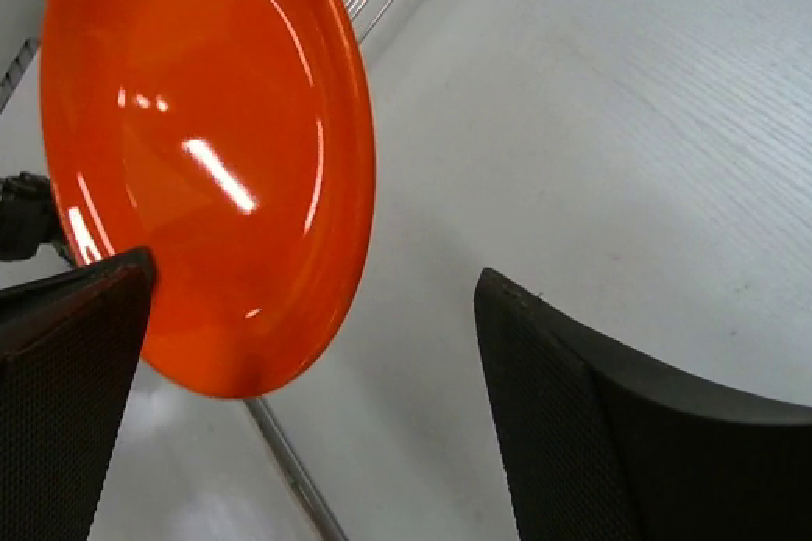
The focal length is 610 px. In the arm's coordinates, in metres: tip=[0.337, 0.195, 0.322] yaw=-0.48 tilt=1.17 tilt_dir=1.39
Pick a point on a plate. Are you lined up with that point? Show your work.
Plate: pixel (206, 127)
Going straight down, the gripper lands at: (343, 283)
Offset right in the image ~ -0.050 m
Offset up in the image ~ 0.052 m
Image right, in the arm's axes = (cos(yaw), sin(yaw)) = (cos(-0.48), sin(-0.48)) = (0.887, -0.462)
Image up, in the arm's axes = (-sin(yaw), cos(yaw)) = (0.462, 0.887)
Move = offset right * image right + offset up * image up = -0.050 * (0.887, -0.462) + 0.052 * (0.462, 0.887) = (-0.020, 0.069) m
New position = tip + move = (0.337, 0.195) + (-0.020, 0.069) = (0.317, 0.264) m
Length of the move = sqrt((-0.020)**2 + 0.069**2) = 0.072 m
Lined up (within 0.02 m)? 0.072 >= 0.02, so no
